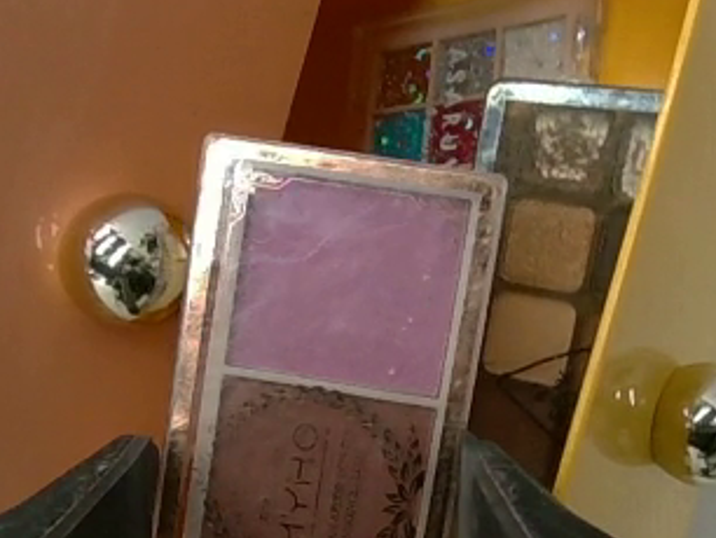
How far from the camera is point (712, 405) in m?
0.161

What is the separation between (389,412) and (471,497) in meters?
0.019

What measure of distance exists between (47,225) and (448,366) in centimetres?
6.7

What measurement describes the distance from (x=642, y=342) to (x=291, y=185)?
0.211 ft

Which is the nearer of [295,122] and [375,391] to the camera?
[375,391]

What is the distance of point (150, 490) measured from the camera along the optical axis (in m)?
0.139

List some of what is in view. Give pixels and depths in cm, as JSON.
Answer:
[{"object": "brown-toned palette", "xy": [558, 256], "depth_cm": 19.8}, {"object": "shiny metallic ball knob", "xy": [710, 419], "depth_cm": 16.0}]

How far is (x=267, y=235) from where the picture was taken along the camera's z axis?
0.460 feet

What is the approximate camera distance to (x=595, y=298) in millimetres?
193

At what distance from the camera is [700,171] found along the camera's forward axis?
161 millimetres

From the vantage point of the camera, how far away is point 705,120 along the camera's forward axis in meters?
0.159

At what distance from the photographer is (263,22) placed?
0.584ft

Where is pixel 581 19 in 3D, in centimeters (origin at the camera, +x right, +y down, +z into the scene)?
(5.5, -6.1, 23.5)

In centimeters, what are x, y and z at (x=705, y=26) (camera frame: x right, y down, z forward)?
(5.5, -3.8, 15.1)

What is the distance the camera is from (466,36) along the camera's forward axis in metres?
0.253

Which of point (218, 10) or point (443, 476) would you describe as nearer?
point (443, 476)

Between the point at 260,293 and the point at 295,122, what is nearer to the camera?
the point at 260,293
